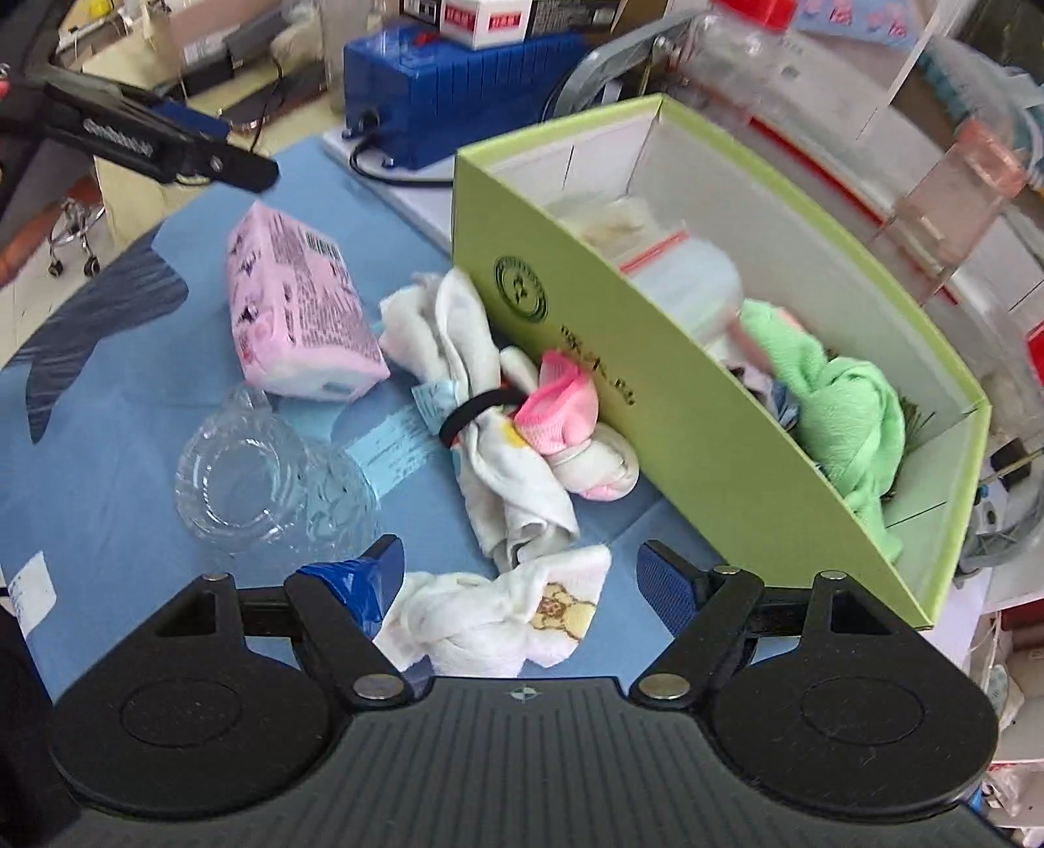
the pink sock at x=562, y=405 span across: 30 mm
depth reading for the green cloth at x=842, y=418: 200 mm
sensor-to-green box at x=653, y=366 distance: 178 mm
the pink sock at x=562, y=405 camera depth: 200 mm
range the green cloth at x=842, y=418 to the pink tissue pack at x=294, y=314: 253 mm
